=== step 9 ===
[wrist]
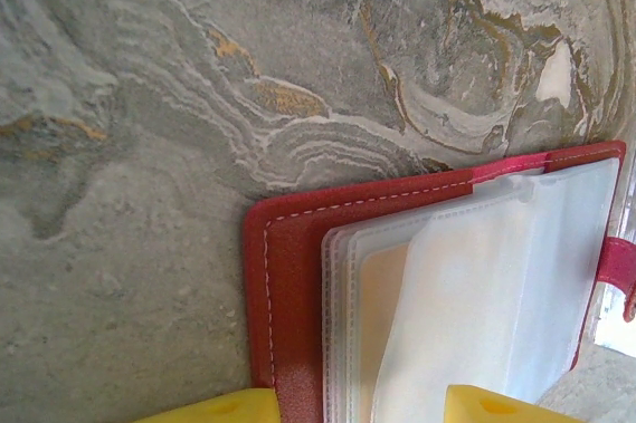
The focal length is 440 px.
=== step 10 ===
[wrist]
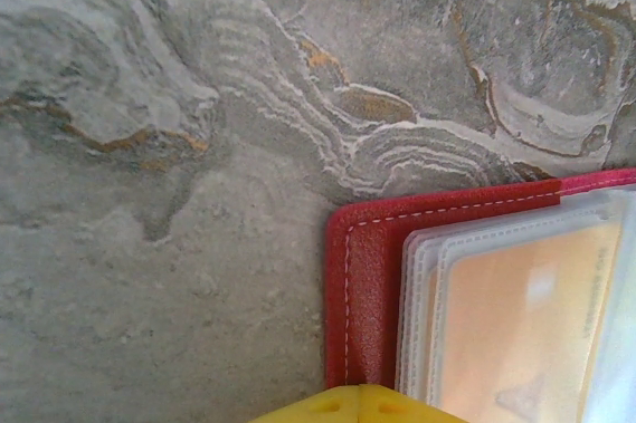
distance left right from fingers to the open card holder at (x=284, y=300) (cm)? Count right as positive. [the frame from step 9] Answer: -1.4
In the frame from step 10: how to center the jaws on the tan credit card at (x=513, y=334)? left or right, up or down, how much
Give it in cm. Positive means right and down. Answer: (3.4, -1.2)
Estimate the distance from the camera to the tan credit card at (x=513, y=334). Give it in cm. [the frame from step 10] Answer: 9.6
